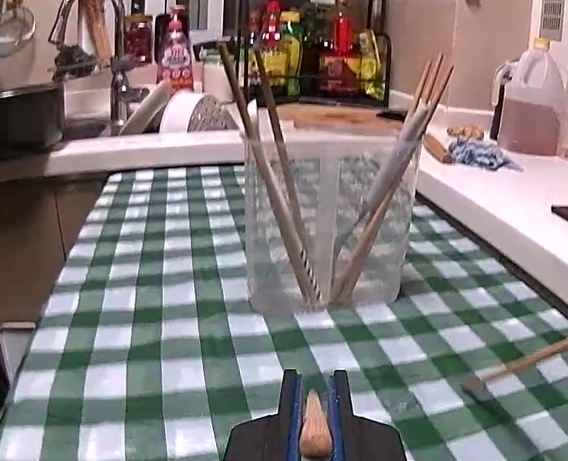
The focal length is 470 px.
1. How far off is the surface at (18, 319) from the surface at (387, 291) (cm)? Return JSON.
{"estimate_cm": 79.0}
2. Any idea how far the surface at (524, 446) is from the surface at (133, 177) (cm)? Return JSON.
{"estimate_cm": 71.4}
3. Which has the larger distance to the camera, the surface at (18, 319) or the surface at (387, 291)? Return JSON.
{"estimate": "surface at (18, 319)"}
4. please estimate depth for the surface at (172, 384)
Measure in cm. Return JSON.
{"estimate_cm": 31.8}
